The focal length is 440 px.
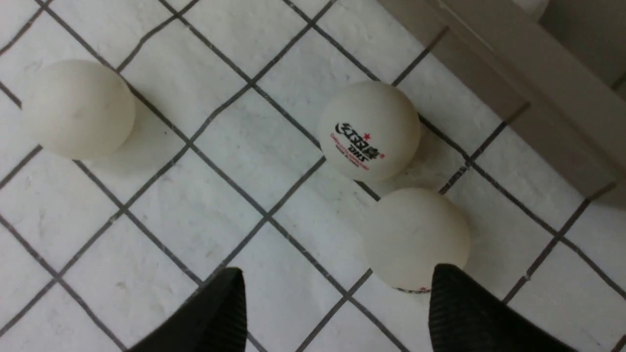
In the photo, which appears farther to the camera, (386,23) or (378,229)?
(386,23)

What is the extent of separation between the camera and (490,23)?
0.110 m

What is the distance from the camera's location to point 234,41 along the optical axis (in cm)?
20.4

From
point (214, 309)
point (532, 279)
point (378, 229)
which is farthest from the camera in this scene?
point (532, 279)

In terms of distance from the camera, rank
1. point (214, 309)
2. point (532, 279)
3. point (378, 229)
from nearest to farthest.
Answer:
point (214, 309)
point (378, 229)
point (532, 279)

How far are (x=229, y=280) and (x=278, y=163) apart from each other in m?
0.095

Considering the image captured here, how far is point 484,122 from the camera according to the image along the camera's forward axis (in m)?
0.197

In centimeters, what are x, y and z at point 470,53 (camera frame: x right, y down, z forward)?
(5.5, -4.9, 16.7)

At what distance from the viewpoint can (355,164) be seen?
164 millimetres

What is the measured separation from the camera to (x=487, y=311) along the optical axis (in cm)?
8.9

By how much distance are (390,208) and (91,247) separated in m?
0.127

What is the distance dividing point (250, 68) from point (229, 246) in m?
0.081

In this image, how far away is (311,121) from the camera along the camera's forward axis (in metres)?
0.198

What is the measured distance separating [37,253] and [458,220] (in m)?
0.174

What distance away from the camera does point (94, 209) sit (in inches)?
7.58

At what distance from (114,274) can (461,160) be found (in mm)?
157

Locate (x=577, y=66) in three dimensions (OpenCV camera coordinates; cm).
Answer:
(6.1, -2.8, 10.7)

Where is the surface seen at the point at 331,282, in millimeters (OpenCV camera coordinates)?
(4, 42, 187)

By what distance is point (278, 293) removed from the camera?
0.610ft

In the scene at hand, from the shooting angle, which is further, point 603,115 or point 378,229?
point 378,229

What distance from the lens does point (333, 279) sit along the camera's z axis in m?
0.187

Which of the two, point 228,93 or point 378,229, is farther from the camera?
point 228,93

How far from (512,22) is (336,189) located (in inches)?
4.01
